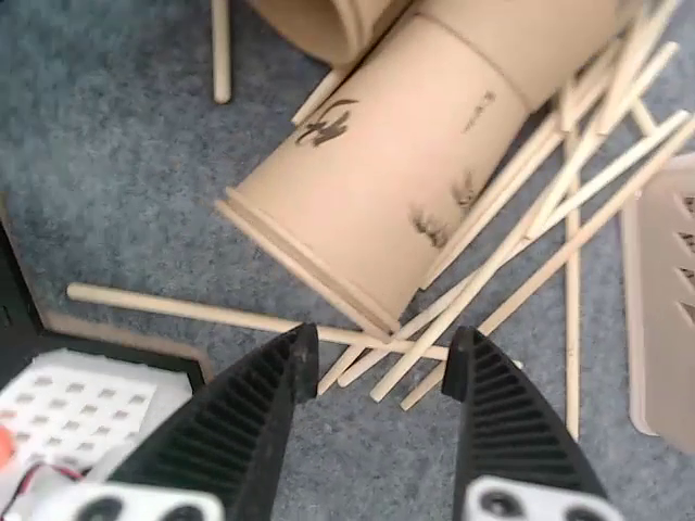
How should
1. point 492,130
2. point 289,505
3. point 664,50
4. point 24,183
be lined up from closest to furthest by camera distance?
1. point 492,130
2. point 24,183
3. point 664,50
4. point 289,505

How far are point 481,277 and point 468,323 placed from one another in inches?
1.23

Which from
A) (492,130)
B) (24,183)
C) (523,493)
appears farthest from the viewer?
(24,183)

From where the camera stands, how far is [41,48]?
0.556 ft

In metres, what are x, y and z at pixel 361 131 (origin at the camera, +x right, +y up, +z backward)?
(0.001, 0.036, -0.137)

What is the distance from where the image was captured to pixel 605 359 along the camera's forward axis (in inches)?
9.71

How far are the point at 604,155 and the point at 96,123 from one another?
0.692 ft

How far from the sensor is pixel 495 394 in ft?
0.342

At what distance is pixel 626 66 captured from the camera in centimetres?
19.4

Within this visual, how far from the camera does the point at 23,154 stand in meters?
0.175

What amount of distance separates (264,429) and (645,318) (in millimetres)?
209

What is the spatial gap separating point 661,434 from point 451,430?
0.346 ft

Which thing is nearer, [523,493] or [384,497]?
[523,493]

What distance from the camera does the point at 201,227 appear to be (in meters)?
0.193

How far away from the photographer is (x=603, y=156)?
223 millimetres

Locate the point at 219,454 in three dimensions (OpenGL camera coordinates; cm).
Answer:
(-2.4, -3.4, -8.6)

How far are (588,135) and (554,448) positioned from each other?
148mm

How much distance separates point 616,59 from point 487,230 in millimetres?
85

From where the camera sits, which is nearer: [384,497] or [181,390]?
[181,390]

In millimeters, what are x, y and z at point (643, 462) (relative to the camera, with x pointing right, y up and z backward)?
(155, -110, -267)

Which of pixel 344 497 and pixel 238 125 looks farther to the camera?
pixel 344 497

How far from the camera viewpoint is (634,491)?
10.62 inches

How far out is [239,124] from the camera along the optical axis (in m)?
0.188
